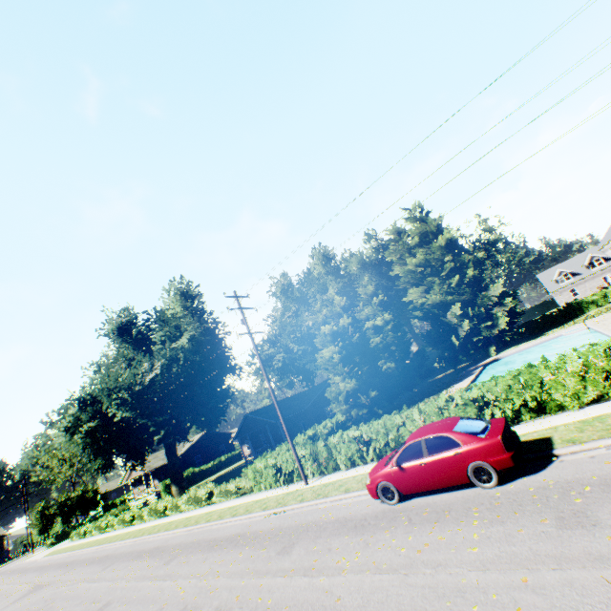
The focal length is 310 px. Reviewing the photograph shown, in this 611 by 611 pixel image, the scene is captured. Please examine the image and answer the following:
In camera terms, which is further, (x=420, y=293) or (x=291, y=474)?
(x=420, y=293)

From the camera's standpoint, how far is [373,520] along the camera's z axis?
9141mm

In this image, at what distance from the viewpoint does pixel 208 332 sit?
4178cm

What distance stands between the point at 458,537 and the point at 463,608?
1.99 m

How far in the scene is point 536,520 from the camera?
20.0ft

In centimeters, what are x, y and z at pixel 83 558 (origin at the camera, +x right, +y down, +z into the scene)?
(-1823, 2074, 2509)

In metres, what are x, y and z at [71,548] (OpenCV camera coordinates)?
(-26.13, 27.09, 34.06)

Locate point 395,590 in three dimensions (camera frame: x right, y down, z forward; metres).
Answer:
(1.74, 5.51, 5.90)

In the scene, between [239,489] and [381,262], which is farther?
[381,262]

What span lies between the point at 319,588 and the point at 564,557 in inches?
198

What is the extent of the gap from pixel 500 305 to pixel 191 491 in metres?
40.4

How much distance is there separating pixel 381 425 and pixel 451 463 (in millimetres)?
6218

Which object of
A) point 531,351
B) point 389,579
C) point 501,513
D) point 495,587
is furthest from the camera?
point 531,351

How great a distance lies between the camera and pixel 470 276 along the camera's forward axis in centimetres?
4103

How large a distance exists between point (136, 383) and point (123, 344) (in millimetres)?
6395

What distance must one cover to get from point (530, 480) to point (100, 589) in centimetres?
1891

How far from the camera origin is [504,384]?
11570 mm

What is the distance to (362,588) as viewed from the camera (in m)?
6.38

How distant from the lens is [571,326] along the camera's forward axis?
114ft

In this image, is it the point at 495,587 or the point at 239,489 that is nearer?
the point at 495,587

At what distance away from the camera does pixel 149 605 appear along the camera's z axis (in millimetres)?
10148

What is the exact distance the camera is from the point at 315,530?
406 inches

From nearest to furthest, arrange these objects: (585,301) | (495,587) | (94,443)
(495,587)
(94,443)
(585,301)
